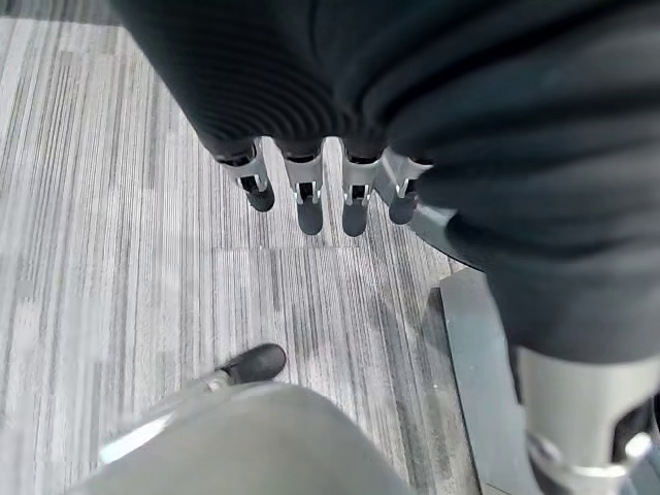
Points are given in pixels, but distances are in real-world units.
<question>So how far is the spot at pixel (55, 334) from the spot at pixel (298, 336)? Use a full sentence.</question>
<answer>The 3D distance between the spot at pixel (55, 334) and the spot at pixel (298, 336) comes to 35.0 cm.</answer>
<question>What depth does the camera see the spot at pixel (55, 334) at? Use a full sentence.</question>
<answer>The camera is separated from the spot at pixel (55, 334) by 46.0 cm.</answer>
<question>What's the range from the camera to the spot at pixel (53, 289)? Use a full sentence.</question>
<answer>The estimated depth of the spot at pixel (53, 289) from the camera is 47.4 cm.</answer>
<question>What's the depth to the spot at pixel (318, 371)? Use a full sentence.</question>
<answer>The estimated depth of the spot at pixel (318, 371) from the camera is 53.5 cm.</answer>
<question>Along the viewing direction, how far away is the spot at pixel (138, 236)? Use a full sentence.</question>
<answer>In camera coordinates, the spot at pixel (138, 236) has a depth of 52.3 cm.</answer>
<question>Depth estimate for the spot at pixel (278, 281), please. Use a full sentence.</question>
<answer>Along the camera's viewing axis, the spot at pixel (278, 281) is 56.0 cm out.</answer>
